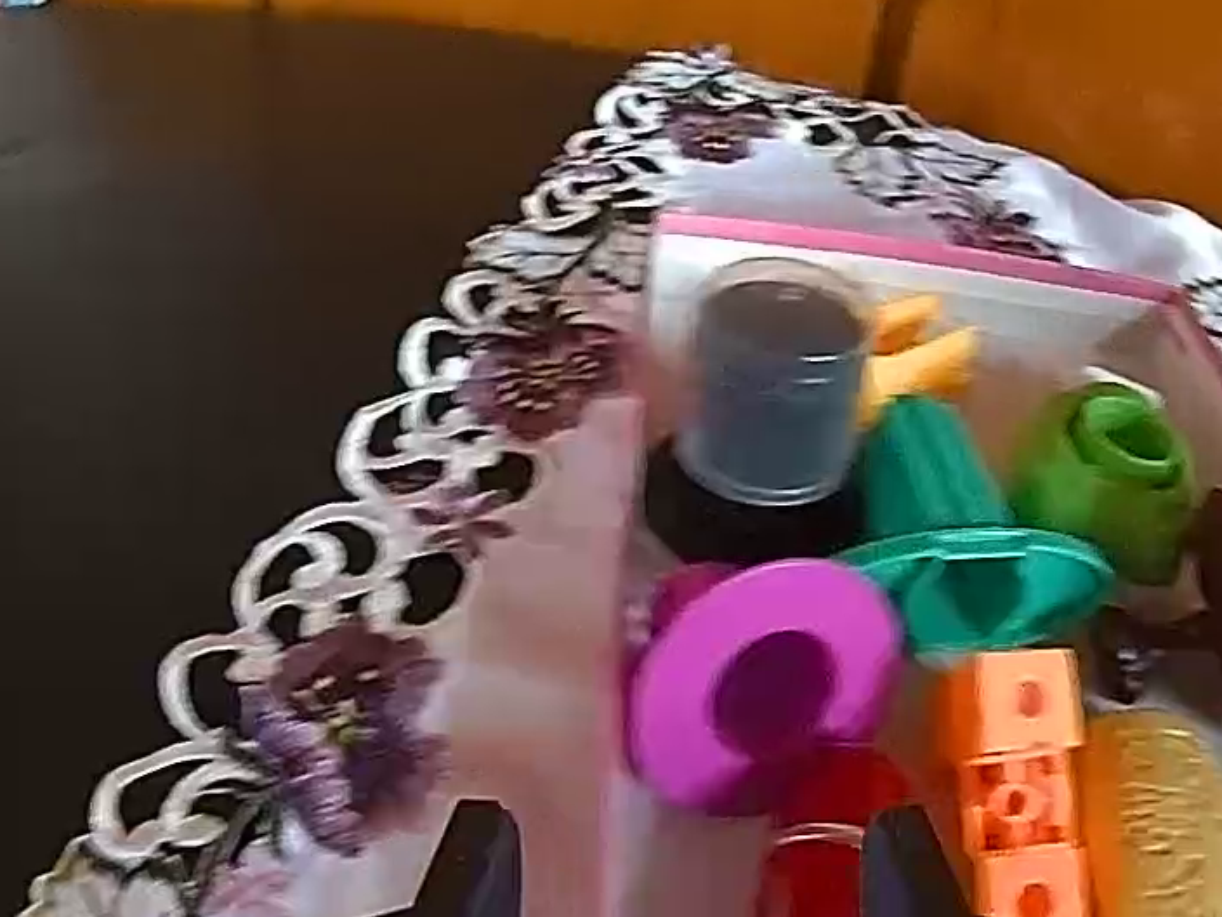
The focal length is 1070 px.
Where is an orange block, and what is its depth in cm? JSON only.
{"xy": [1005, 704], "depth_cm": 20.0}
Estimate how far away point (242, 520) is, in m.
0.270
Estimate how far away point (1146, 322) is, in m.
0.350
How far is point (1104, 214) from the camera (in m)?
0.448
